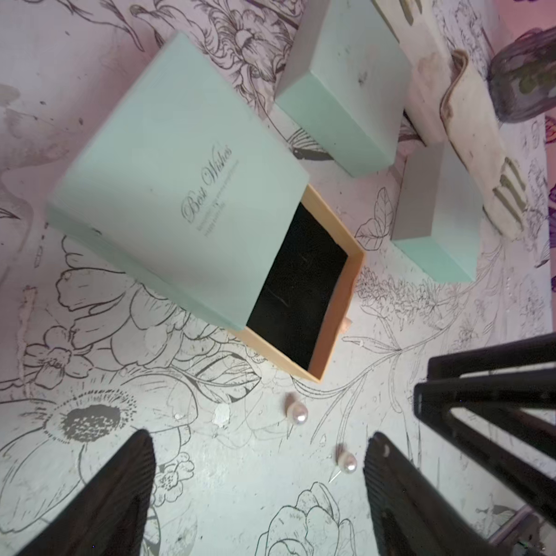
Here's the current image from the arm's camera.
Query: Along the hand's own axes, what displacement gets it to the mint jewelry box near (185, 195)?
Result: 0.032 meters to the left, 0.055 meters up, 0.071 meters forward
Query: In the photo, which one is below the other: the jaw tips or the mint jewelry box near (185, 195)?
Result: the jaw tips
